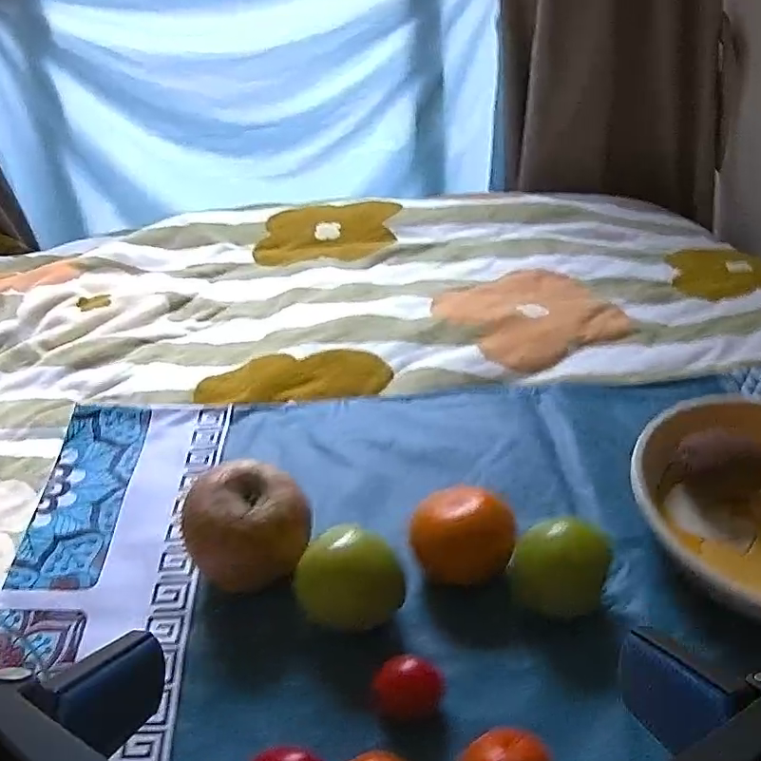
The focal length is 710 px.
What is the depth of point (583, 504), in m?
0.44
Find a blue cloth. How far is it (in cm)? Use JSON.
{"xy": [136, 97], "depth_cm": 145.0}
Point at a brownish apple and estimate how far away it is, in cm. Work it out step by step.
Position in the image: (247, 522)
Opposite edges: (188, 552), (304, 495)
Size in pixels = sqrt((304 - 188)**2 + (552 - 495)**2) = 129 px
Actual size ~ 7.0 cm
Depth = focal length * actual size / size in pixels = 710 * 7.0 / 129 = 38.5 cm
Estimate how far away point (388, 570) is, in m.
0.35
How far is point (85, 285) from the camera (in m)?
1.16
